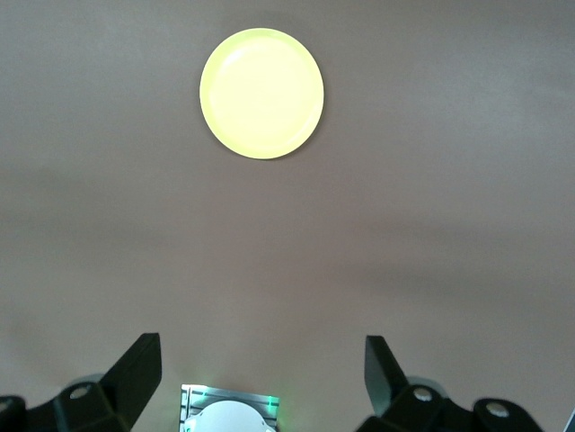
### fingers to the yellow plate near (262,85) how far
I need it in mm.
447 millimeters away.

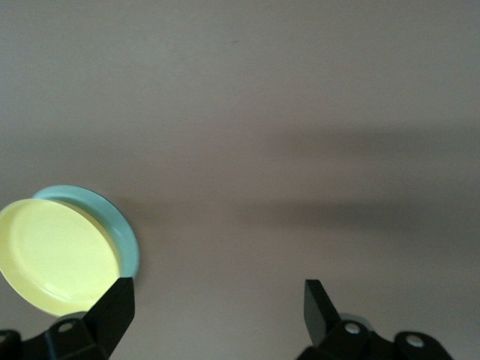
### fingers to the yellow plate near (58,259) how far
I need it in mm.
350 millimeters away.

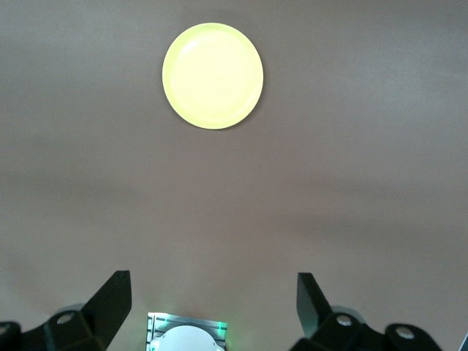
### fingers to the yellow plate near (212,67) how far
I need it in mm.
448 millimeters away.

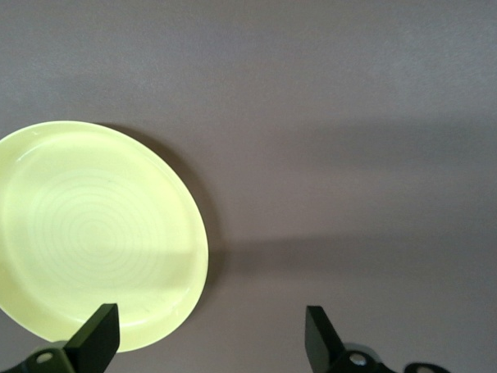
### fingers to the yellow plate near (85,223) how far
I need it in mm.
138 millimeters away.

